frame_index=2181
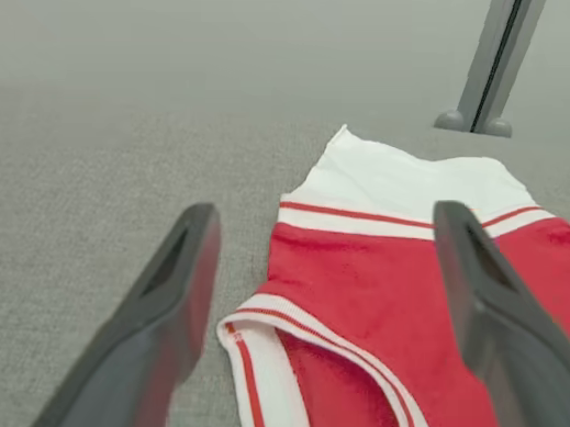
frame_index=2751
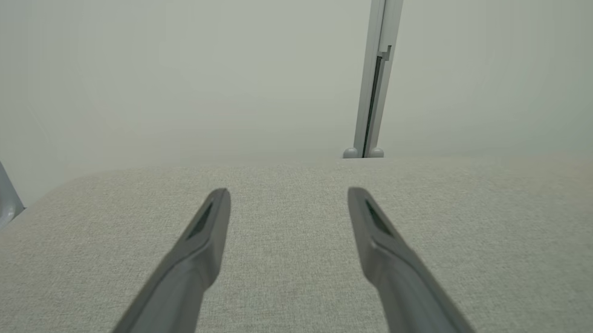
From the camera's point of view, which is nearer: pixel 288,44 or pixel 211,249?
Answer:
pixel 211,249
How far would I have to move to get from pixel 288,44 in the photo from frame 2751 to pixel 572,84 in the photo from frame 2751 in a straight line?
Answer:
77.2cm
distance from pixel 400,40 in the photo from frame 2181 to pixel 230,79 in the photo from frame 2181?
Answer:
24.2cm
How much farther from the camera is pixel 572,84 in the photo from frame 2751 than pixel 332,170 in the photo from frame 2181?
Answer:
44.2cm
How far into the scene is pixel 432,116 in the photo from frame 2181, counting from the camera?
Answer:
75.9cm
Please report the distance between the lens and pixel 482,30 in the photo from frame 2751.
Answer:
69.7cm
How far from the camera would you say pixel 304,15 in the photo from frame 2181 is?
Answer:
69.0cm
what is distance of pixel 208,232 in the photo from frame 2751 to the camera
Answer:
8.2cm
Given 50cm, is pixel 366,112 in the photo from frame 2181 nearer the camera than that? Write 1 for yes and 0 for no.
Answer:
0
